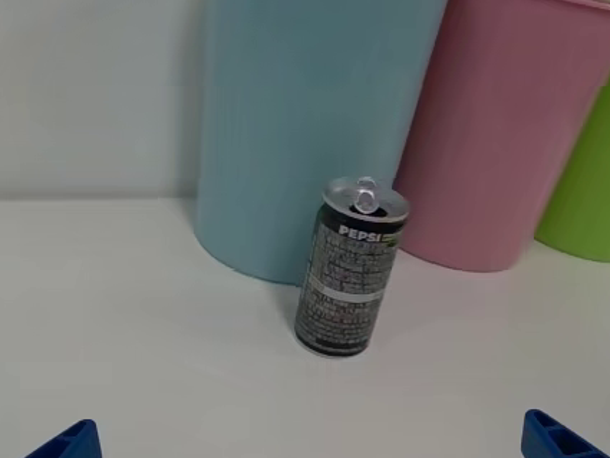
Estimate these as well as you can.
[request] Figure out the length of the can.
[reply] 4.4 inches
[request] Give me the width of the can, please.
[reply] 1.9 inches
